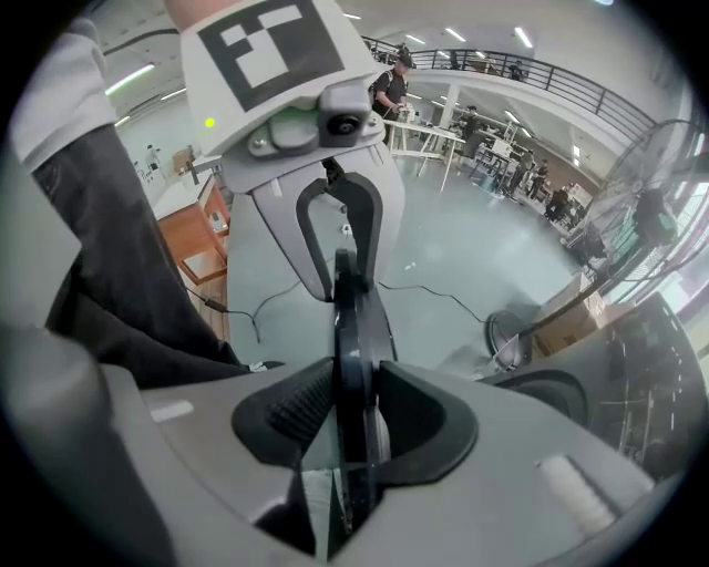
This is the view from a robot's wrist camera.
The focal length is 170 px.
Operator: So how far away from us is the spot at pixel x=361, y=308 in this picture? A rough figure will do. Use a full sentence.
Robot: Relative to the camera, the spot at pixel x=361, y=308 sits at a depth of 12 cm.
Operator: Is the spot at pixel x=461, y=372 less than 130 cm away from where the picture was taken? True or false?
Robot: True.
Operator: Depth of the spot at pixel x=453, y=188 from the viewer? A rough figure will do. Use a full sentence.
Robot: The spot at pixel x=453, y=188 appears at a camera distance of 212 cm.
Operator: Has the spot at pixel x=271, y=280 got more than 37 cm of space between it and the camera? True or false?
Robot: True.
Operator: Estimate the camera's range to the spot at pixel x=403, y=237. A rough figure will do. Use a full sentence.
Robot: In camera coordinates, the spot at pixel x=403, y=237 has a depth of 128 cm.
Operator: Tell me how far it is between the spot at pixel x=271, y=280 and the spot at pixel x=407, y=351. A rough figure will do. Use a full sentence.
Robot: distance from the spot at pixel x=271, y=280 to the spot at pixel x=407, y=351 is roughly 82 cm
